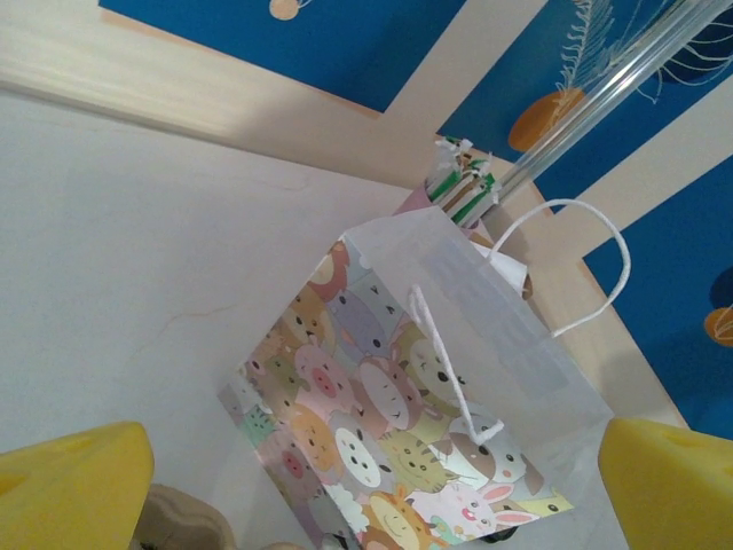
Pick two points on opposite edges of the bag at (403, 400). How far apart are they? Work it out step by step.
Physical size ≈ 20.5 cm
Edges: (310, 279), (502, 529)
Size in pixels = sqrt((502 - 310)^2 + (529 - 279)^2) = 315 px
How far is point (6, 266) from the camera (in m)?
0.411
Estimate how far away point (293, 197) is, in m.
0.698
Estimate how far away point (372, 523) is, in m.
0.365
